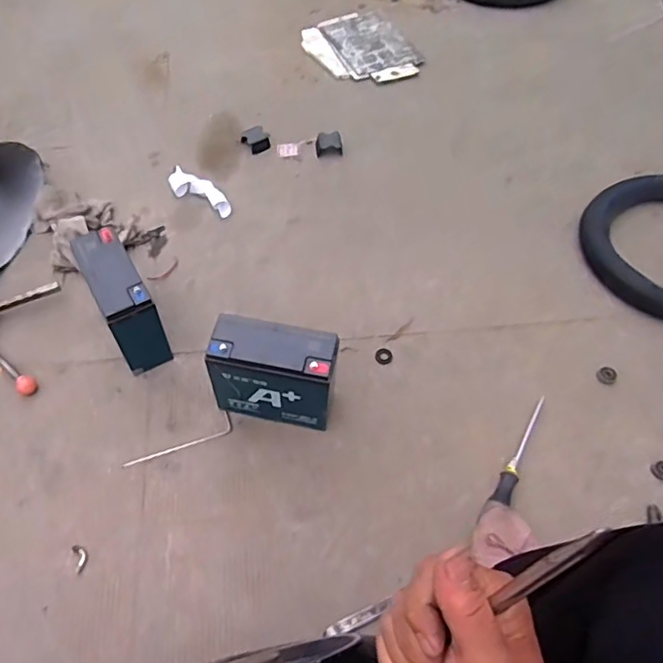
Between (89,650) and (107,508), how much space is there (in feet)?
0.625

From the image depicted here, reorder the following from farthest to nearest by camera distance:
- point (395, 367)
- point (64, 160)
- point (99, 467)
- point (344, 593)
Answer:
point (64, 160) > point (395, 367) > point (99, 467) > point (344, 593)

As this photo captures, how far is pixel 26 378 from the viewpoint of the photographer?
2.845 ft

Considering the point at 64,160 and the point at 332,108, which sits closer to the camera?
the point at 64,160

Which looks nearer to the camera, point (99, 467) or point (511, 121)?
point (99, 467)

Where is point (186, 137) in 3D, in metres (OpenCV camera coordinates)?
(-0.329, -0.430, 1.242)

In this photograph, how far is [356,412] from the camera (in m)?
0.898

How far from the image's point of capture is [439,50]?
4.857ft

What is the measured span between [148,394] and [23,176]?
0.601 metres

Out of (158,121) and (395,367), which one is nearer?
(395,367)

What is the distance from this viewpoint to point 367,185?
123.7 cm

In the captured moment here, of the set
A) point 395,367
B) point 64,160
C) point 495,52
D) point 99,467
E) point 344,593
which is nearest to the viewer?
point 344,593

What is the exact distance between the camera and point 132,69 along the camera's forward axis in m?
1.388

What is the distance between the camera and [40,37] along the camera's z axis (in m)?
1.451

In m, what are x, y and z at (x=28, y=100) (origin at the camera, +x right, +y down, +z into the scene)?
(-0.742, -0.564, 1.322)

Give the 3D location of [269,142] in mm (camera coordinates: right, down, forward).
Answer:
(-142, -411, 1241)

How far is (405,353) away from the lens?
964 millimetres

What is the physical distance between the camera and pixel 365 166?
1.277 m

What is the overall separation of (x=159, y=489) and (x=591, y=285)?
82.7cm

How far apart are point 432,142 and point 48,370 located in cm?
98.8

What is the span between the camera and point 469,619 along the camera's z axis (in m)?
0.260

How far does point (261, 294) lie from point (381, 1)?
1.046 meters

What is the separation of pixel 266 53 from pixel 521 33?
0.676 meters
